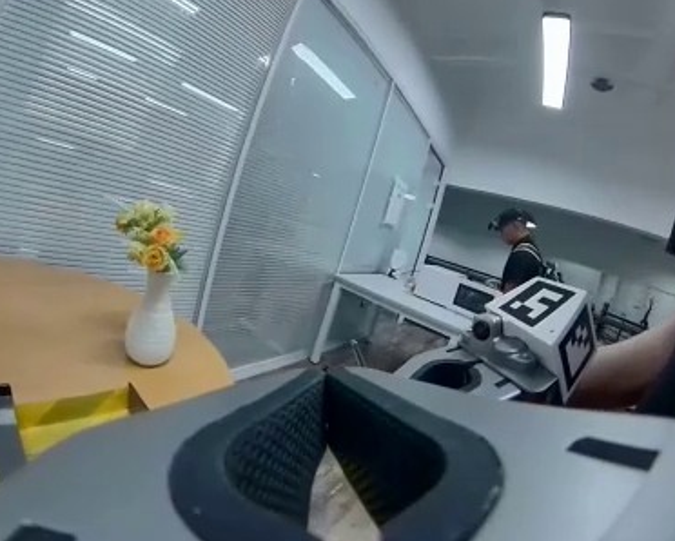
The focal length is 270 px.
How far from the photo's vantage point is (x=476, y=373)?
8.40 inches

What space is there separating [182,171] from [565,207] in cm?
396.9

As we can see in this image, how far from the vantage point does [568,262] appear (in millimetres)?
3549

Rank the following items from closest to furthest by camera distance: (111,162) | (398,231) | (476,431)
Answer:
(476,431), (111,162), (398,231)

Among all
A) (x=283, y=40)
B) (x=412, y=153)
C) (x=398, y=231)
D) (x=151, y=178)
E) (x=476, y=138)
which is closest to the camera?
(x=151, y=178)

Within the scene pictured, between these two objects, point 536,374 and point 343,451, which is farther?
point 536,374

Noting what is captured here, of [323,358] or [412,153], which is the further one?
[412,153]

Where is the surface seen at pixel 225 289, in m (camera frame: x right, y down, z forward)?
(-0.579, 0.110, 1.371)

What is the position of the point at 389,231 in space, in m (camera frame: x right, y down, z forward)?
(0.519, -0.382, 2.697)

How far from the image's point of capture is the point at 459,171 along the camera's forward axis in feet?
11.698

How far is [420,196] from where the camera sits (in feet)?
10.538

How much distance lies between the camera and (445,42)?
2191mm

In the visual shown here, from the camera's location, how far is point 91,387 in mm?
358

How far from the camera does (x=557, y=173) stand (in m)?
2.852

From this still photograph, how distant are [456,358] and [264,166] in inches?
50.97

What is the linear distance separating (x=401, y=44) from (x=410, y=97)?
1.621 feet

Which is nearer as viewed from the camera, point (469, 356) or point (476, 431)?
point (476, 431)

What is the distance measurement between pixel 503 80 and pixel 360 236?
2.620 m

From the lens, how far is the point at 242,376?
1696 millimetres

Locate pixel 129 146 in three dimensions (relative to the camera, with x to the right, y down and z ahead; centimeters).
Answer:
(-76.1, -43.3, 77.2)

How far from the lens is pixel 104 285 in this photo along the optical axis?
0.687m

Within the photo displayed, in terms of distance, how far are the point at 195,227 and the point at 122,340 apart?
0.720m

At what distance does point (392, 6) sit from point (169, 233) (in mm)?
2494
